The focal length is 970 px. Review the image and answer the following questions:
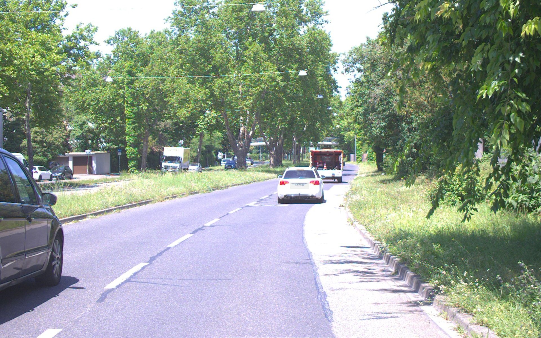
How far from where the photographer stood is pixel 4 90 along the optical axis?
51751 mm

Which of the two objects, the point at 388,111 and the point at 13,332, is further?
the point at 388,111

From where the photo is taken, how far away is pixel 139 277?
13.2 m

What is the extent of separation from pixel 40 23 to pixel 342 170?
22787 mm

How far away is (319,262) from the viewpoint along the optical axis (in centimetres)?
1567

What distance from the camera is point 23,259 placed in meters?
9.58

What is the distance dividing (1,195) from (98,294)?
2304 mm

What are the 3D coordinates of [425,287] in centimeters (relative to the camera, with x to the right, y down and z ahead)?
(187, 145, 1154)

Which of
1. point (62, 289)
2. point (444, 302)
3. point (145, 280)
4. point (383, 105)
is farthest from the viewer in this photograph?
point (383, 105)

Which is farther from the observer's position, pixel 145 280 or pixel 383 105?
pixel 383 105

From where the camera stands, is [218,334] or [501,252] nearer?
[218,334]

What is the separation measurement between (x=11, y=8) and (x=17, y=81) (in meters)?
4.80

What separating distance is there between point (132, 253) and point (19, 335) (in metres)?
8.07

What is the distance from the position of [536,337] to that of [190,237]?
14.3 meters

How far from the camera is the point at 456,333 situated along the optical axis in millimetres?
9061

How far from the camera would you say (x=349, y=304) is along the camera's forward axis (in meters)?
10.9

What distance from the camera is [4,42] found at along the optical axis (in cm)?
5185

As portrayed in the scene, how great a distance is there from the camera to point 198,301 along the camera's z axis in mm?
10857

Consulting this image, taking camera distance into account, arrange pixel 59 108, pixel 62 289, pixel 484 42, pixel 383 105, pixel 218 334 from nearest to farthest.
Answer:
pixel 218 334
pixel 484 42
pixel 62 289
pixel 383 105
pixel 59 108

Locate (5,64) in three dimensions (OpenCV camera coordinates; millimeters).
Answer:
(-14243, -5432, 52306)

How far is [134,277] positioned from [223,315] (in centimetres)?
366

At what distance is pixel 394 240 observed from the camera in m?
16.8

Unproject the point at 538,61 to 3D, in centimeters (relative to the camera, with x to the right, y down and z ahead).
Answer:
(276, -105, 985)
